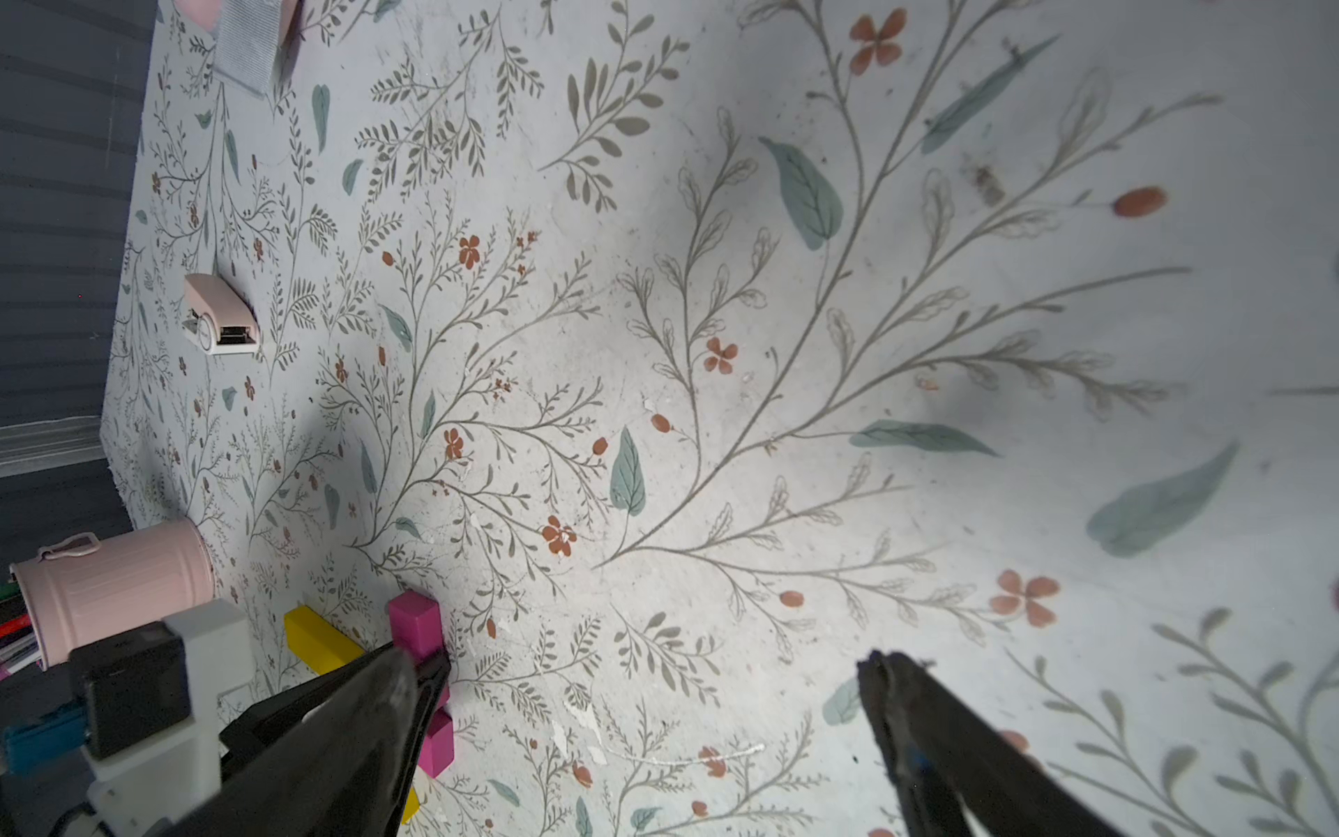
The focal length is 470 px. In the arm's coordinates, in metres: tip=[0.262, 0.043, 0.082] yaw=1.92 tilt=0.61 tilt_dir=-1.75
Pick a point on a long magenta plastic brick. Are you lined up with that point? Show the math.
Long magenta plastic brick: pixel (415, 614)
Where the gripper would land if lowered straight down: (771, 539)
Gap right in the picture ≈ -0.195 m
Gap up in the picture ≈ -0.083 m
Picture right, in the arm's axes = (cos(yaw), sin(yaw)) = (cos(1.92), sin(1.92)) = (-0.342, 0.940)
Picture up, in the arm's axes = (-sin(yaw), cos(yaw)) = (-0.940, -0.342)
Move = gap right × picture right + gap up × picture up = -0.195 × (-0.342, 0.940) + (-0.083) × (-0.940, -0.342) = (0.145, -0.155) m
New position = tip + move = (0.262, 0.043) + (0.145, -0.155) = (0.407, -0.112) m
Length of the move = √(0.145² + (-0.155)²) = 0.212 m
Lined up (within 0.02 m)? 0.212 ≥ 0.02, so no
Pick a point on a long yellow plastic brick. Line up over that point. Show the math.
Long yellow plastic brick: pixel (318, 643)
Where the gripper would land if lowered straight down: (771, 539)
Gap right in the picture ≈ -0.322 m
Gap up in the picture ≈ -0.146 m
Picture right, in the arm's axes = (cos(yaw), sin(yaw)) = (cos(1.92), sin(1.92)) = (-0.342, 0.940)
Picture up, in the arm's axes = (-sin(yaw), cos(yaw)) = (-0.940, -0.342)
Move = gap right × picture right + gap up × picture up = -0.322 × (-0.342, 0.940) + (-0.146) × (-0.940, -0.342) = (0.247, -0.253) m
New position = tip + move = (0.262, 0.043) + (0.247, -0.253) = (0.509, -0.210) m
Length of the move = √(0.247² + (-0.253)²) = 0.354 m
Already lined up (within 0.02 m)? 0.354 ≥ 0.02, so no
